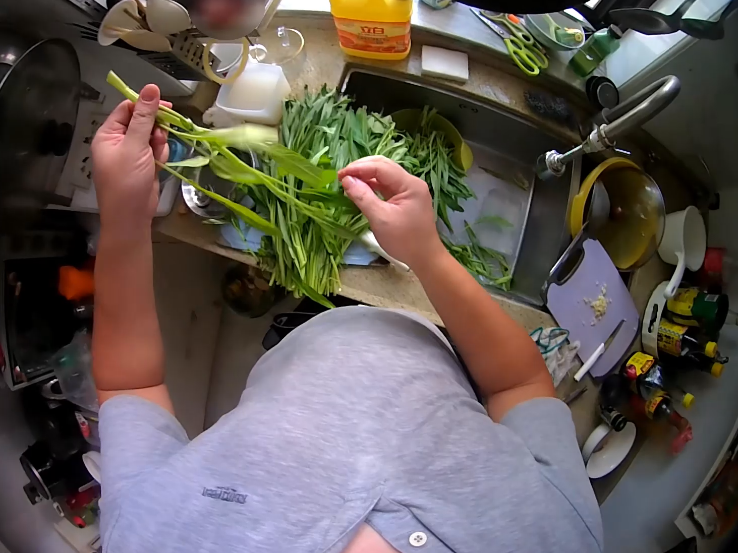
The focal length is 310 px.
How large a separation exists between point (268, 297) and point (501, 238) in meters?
0.878

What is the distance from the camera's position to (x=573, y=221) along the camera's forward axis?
56.8 cm

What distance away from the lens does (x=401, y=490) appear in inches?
6.93

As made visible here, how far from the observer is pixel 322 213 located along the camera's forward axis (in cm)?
34.0

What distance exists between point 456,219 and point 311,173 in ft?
1.954

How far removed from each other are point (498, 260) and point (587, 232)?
0.279m

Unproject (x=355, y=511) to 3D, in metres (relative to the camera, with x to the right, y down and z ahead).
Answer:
(-0.004, 0.153, 0.159)

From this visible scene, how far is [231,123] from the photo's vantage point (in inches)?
21.51

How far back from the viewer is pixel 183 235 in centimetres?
58.6

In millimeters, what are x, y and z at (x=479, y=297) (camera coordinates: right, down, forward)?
(121, 24, 325)

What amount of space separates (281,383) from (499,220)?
2.266ft

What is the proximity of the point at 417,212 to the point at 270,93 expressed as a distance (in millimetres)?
396

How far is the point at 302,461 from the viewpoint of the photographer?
0.646 feet

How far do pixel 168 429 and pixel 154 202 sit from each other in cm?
23.4

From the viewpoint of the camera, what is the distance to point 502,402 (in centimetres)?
34.1

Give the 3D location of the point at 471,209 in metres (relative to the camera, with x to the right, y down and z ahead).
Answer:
(0.276, -0.174, 0.781)

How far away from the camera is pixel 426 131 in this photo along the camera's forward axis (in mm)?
694

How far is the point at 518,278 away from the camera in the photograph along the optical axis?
771 mm
